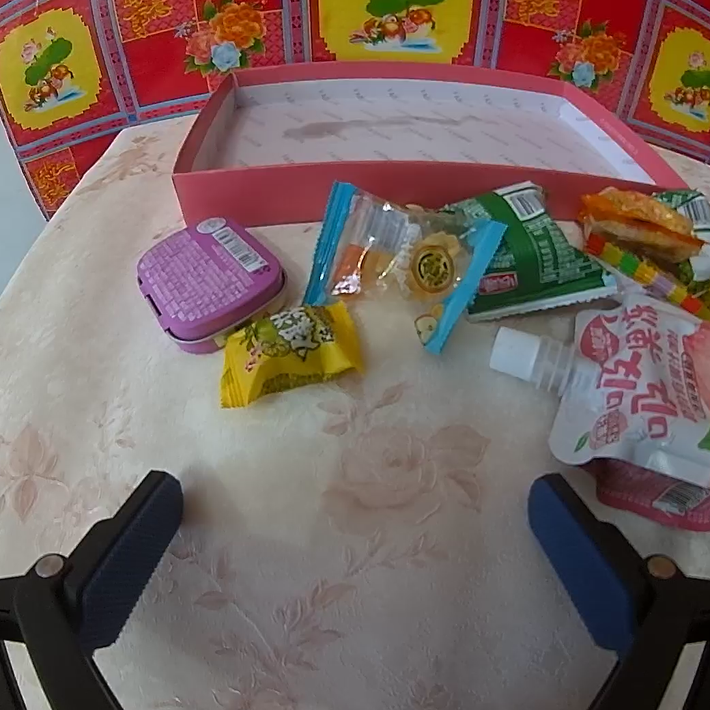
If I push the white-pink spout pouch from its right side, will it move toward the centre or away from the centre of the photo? toward the centre
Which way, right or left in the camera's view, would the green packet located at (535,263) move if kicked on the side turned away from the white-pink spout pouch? right
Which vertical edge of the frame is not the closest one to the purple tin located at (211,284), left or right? right
